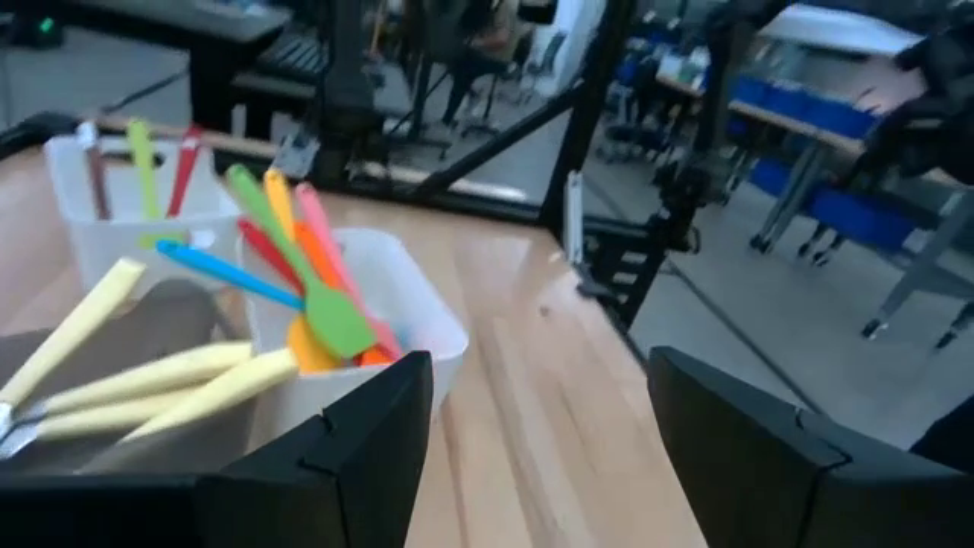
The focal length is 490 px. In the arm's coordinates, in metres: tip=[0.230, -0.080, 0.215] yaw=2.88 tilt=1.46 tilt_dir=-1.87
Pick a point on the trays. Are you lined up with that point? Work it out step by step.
Trays: at (434, 323)
Going straight down, the gripper lands: below the image
Error right in the image ≈ -0.016 m
Error up in the image ≈ 0.252 m
Image right, in the arm's axes = (cos(yaw), sin(yaw)) = (cos(2.88), sin(2.88)) = (-0.966, 0.259)
Image up, in the arm's axes = (-sin(yaw), cos(yaw)) = (-0.259, -0.966)
Move = error right × image right + error up × image up = -0.016 × (-0.966, 0.259) + 0.252 × (-0.259, -0.966) = (-0.050, -0.248) m
New position = tip + move = (0.230, -0.080) + (-0.050, -0.248) = (0.180, -0.328) m
Distance to move = √((-0.050)² + (-0.248)²) = 0.253 m
Lined up (within 0.02 m)? 0.253 ≥ 0.02, so no
